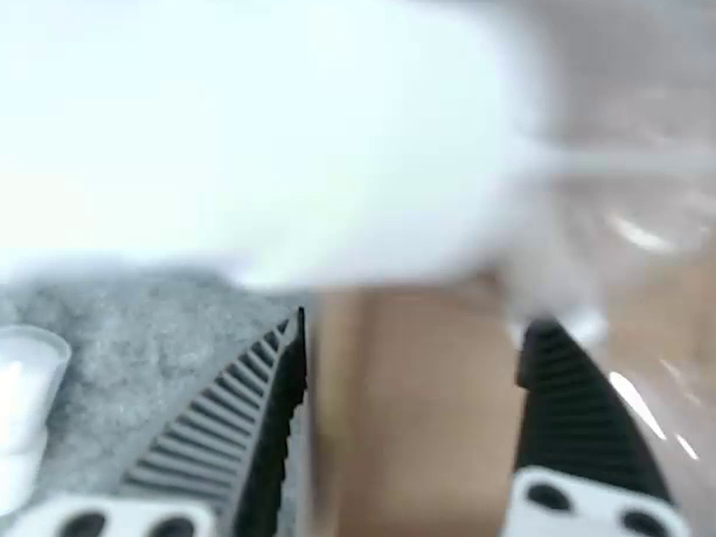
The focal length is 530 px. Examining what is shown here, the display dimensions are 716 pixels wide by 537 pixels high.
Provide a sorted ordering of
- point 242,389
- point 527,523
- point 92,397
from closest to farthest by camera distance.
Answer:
point 527,523 < point 242,389 < point 92,397

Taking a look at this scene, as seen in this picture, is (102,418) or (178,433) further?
(102,418)

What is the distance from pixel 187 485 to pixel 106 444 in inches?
2.95

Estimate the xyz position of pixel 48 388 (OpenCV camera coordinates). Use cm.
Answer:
(-8.0, 3.1, 13.7)

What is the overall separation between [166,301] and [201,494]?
6.9cm

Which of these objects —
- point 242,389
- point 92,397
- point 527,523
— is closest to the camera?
point 527,523

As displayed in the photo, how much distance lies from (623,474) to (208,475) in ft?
0.214

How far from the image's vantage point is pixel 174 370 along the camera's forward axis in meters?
0.140

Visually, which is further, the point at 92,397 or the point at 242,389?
the point at 92,397

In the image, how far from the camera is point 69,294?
0.135m

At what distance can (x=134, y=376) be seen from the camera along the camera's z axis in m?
0.139

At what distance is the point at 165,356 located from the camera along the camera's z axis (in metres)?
0.140

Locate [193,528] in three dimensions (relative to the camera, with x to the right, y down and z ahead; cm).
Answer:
(-2.3, 3.6, 7.3)

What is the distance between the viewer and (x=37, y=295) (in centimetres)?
13.4

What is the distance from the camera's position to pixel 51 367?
0.136 meters

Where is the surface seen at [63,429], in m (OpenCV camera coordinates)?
(-0.078, 0.043, 0.141)

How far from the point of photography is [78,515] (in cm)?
7.3

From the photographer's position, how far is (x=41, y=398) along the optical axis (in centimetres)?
13.7

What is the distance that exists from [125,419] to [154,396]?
0.033 feet

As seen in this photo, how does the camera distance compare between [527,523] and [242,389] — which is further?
[242,389]

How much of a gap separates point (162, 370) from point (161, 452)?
5.6cm

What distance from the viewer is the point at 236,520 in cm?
7.6
